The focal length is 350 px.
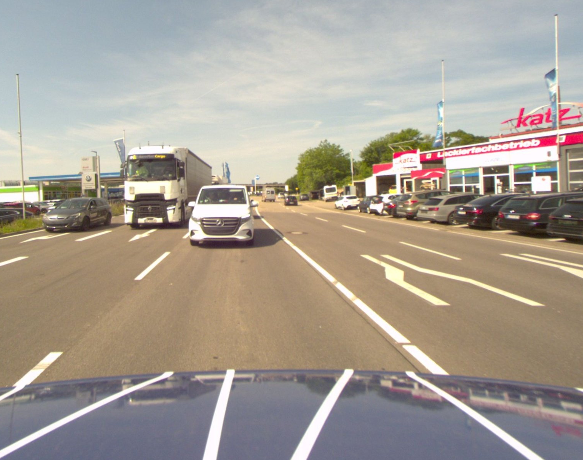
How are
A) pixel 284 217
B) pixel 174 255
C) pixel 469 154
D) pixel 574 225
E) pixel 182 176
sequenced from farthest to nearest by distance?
pixel 469 154
pixel 284 217
pixel 182 176
pixel 574 225
pixel 174 255

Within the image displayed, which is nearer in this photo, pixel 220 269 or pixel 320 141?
pixel 220 269

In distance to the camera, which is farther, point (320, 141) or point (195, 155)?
point (320, 141)

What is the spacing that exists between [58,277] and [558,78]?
2953 centimetres

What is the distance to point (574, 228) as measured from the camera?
38.7 ft

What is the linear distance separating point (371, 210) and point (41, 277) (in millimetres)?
23603

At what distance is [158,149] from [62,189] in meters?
57.7

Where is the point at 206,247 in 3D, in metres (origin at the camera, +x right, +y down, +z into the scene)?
(-2.78, 0.55, 10.98)

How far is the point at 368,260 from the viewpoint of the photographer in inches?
350

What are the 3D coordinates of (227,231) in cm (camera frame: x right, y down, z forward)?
(-189, 5, 987)

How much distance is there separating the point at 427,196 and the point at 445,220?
454cm

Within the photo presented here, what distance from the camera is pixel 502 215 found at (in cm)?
1447

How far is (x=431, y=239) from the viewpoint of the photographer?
12948mm

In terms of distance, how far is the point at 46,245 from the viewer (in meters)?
10.8

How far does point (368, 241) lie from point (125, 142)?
27038 mm

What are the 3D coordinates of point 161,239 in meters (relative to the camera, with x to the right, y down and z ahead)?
(-4.83, 0.38, 12.26)

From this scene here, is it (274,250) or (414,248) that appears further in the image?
(414,248)

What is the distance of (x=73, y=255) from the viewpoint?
29.8 feet

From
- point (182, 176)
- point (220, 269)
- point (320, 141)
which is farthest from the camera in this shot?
point (320, 141)

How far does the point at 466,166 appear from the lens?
1185 inches

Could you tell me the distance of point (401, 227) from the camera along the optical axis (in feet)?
57.4

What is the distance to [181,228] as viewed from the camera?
16.0m

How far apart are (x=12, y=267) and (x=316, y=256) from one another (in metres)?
7.47
